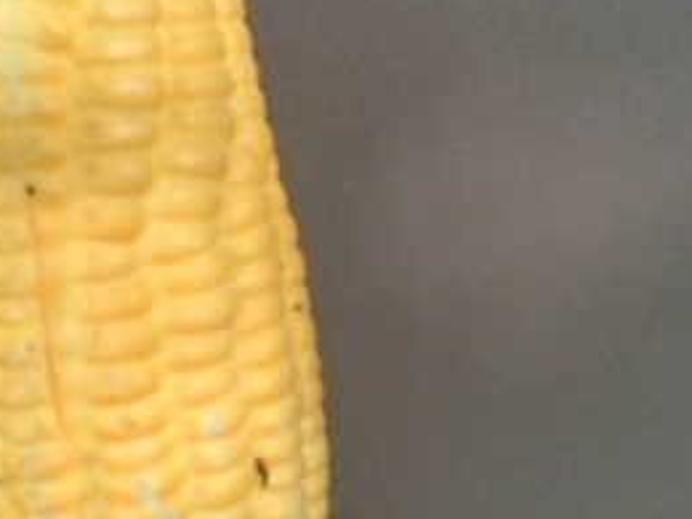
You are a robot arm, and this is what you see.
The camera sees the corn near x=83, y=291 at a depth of 4 in.
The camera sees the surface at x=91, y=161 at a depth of 4 in.
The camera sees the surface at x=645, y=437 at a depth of 7 in.
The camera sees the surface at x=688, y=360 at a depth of 7 in.
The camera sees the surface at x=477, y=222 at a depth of 6 in.
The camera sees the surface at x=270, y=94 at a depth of 6 in.
